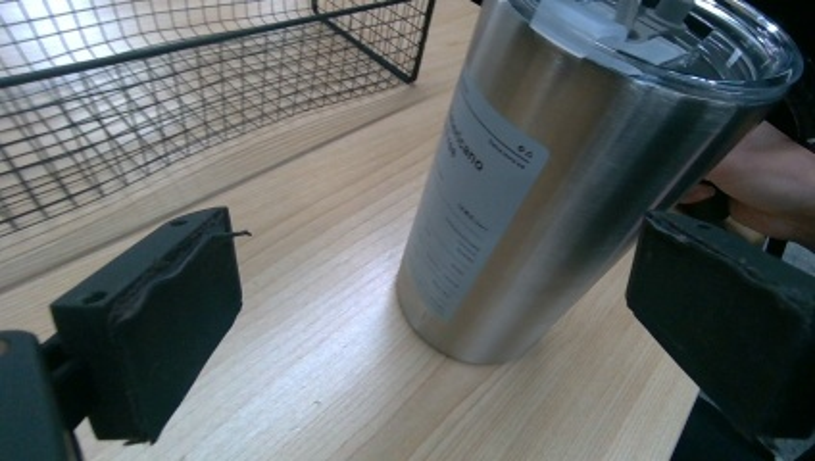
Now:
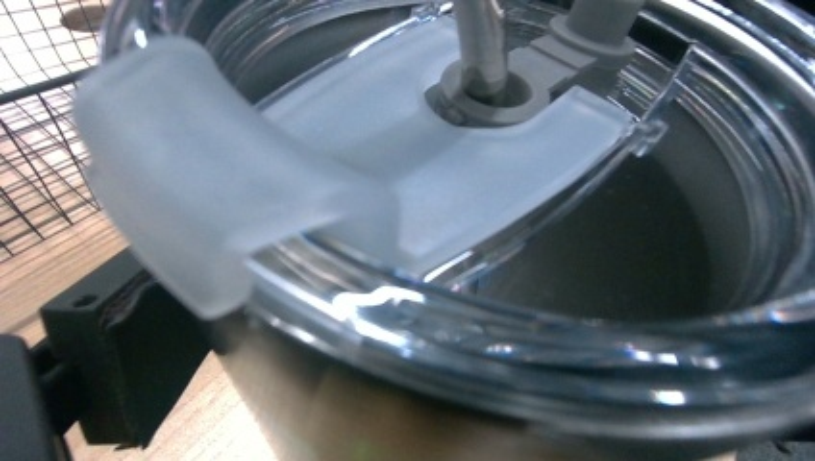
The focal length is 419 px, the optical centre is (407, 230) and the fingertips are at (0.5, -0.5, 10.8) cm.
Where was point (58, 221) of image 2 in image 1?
[239, 128]
